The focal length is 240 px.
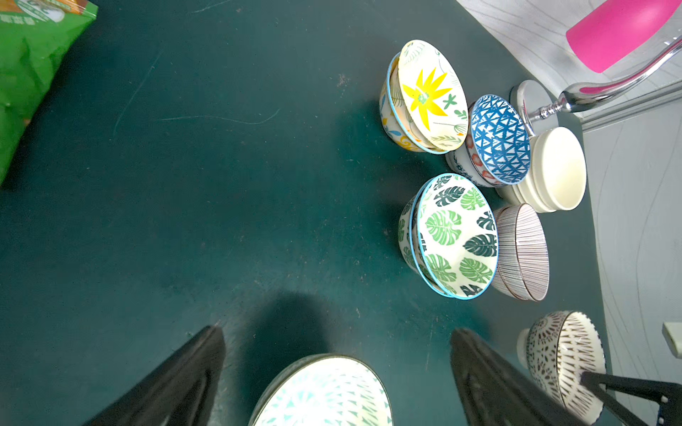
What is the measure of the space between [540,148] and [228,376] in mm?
444

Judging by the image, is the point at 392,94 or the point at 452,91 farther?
the point at 452,91

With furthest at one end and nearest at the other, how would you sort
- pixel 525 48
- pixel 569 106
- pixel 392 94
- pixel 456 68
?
pixel 525 48
pixel 569 106
pixel 456 68
pixel 392 94

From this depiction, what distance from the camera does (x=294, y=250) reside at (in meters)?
0.23

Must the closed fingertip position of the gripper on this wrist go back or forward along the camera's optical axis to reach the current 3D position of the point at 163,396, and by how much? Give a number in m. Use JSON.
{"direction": "back", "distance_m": 0.030}

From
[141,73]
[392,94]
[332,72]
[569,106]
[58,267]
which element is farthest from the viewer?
[569,106]

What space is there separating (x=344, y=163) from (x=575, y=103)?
1.579ft

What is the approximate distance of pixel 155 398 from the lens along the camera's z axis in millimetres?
62

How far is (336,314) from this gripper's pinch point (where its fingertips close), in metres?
0.15

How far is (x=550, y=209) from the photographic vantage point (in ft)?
1.15

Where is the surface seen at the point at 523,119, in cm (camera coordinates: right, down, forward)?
(36.2, -15.9, 46.4)

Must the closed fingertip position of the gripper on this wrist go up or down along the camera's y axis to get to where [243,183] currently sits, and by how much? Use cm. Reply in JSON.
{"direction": "up", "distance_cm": 7.0}

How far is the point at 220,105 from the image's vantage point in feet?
0.73

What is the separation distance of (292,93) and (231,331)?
8.81 inches

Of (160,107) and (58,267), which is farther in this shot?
(160,107)

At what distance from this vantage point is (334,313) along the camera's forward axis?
0.784ft

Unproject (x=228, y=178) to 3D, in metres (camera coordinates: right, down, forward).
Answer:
(-0.098, -0.024, 0.215)

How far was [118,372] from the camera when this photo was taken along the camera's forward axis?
0.532ft

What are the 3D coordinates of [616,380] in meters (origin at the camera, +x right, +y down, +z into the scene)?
(0.329, 0.192, 0.281)

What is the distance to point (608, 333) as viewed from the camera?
530mm

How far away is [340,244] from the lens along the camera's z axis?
255 millimetres

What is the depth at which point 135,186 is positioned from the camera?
0.602 ft

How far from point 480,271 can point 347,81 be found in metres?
0.26

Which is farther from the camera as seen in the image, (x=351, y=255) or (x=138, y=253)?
(x=351, y=255)

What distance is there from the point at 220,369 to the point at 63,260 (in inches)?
6.00

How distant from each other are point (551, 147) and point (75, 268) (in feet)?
1.73

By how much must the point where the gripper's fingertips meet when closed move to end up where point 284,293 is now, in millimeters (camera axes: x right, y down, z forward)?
(-49, 24, 125)
